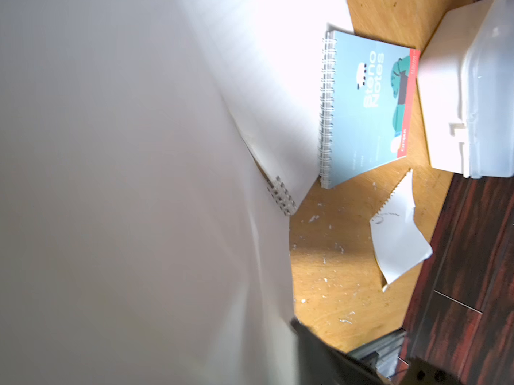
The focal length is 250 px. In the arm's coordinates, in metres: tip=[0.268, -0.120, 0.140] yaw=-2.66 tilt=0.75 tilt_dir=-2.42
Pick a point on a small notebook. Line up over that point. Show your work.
Small notebook: at (368, 71)
Spot straight below the gripper: (149, 229)
Offset right in the picture ≈ 0.265 m
Offset up in the picture ≈ 0.125 m
Picture right, in the arm's axes = (cos(yaw), sin(yaw)) = (cos(-2.66), sin(-2.66)) = (-0.886, -0.463)
Picture up, in the arm's axes = (-sin(yaw), cos(yaw)) = (0.463, -0.886)
Move = offset right · picture right + offset up · picture up = 0.265 · (-0.886, -0.463) + 0.125 · (0.463, -0.886) = (-0.177, -0.233) m
Goal = tip + move = (0.268, -0.120) + (-0.177, -0.233) = (0.091, -0.353) m
Length of the move = √((-0.177)² + (-0.233)²) = 0.293 m
Lined up to begin with (within 0.02 m)? 0.293 ≥ 0.02, so no
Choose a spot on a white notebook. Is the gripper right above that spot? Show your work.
White notebook: at (261, 21)
Spot straight below the gripper: (149, 229)
Offset right in the picture ≈ 0.099 m
Offset up in the picture ≈ 0.144 m
Picture right, in the arm's axes = (cos(yaw), sin(yaw)) = (cos(-2.66), sin(-2.66)) = (-0.886, -0.463)
Picture up, in the arm's axes = (-sin(yaw), cos(yaw)) = (0.463, -0.886)
Move = offset right · picture right + offset up · picture up = 0.099 · (-0.886, -0.463) + 0.144 · (0.463, -0.886) = (-0.021, -0.173) m
Goal = tip + move = (0.268, -0.120) + (-0.021, -0.173) = (0.247, -0.293) m
Length of the move = √((-0.021)² + (-0.173)²) = 0.174 m
Lined up (within 0.02 m)? 0.174 ≥ 0.02, so no
